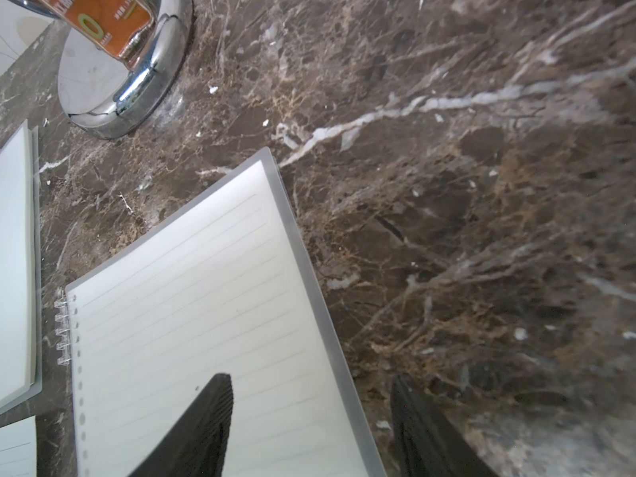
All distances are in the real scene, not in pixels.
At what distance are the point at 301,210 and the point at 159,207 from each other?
11.0 centimetres

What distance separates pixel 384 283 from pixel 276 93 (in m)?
0.122

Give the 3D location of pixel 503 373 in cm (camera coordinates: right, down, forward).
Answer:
(6.6, 4.5, 9.8)

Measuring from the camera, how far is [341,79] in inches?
5.70

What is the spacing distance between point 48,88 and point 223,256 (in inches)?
13.01

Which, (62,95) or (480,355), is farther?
(62,95)

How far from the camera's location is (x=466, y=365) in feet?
0.335

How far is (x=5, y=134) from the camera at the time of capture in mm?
312

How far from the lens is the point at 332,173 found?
5.39 inches

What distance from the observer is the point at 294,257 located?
5.34 inches

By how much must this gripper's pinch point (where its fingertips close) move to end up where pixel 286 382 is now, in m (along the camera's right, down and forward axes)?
(-0.012, 0.014, 0.031)

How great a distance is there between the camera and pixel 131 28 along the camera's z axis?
0.178m

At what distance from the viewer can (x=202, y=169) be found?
0.567 ft

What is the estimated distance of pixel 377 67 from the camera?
0.138 metres

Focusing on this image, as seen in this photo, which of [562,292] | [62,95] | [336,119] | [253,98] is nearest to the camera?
[562,292]

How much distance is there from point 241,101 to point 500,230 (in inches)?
6.21

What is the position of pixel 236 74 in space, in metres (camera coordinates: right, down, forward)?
(-0.055, -0.103, 0.177)

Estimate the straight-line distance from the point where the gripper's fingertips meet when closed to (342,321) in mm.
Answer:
34

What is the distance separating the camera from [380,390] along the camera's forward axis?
0.365 ft

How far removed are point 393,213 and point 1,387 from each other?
0.330m

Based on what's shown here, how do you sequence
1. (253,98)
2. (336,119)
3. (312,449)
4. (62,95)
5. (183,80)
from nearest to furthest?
(312,449), (336,119), (253,98), (183,80), (62,95)

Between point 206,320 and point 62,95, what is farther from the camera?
point 62,95

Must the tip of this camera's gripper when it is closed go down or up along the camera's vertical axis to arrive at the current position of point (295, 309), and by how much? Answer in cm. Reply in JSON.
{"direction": "up", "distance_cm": 1.8}

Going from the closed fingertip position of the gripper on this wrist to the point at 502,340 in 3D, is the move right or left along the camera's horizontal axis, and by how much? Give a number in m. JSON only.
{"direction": "right", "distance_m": 0.070}

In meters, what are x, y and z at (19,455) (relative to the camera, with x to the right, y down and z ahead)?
(-0.220, 0.150, 0.188)

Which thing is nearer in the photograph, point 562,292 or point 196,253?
point 562,292

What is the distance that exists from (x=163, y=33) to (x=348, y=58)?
0.471 feet
